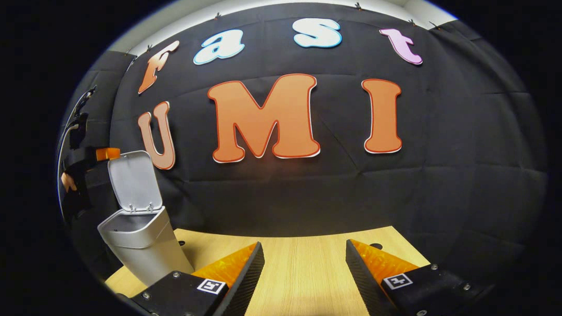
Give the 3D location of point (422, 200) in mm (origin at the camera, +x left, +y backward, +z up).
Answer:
(-645, -530, -208)

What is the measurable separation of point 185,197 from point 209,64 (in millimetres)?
641

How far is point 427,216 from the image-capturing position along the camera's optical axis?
0.54 metres

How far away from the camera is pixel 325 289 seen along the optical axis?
0.995 feet

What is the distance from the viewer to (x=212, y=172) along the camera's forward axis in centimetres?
58.3

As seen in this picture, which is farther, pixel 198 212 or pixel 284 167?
pixel 198 212

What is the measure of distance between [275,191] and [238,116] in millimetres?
322

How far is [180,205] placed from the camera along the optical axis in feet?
2.05

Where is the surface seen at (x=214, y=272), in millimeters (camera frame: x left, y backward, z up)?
(51, -85, -89)

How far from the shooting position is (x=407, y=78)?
1.525 feet

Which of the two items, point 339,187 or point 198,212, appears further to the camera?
point 198,212

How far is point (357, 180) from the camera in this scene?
54.5 centimetres

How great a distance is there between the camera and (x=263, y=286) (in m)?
0.34

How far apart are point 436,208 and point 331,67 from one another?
88.8cm

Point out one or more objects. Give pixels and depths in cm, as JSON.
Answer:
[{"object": "wooden tabletop", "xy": [302, 287], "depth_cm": 32.6}]

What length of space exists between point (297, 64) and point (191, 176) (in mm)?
620

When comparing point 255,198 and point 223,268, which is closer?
point 223,268

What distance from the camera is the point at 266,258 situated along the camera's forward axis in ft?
1.60
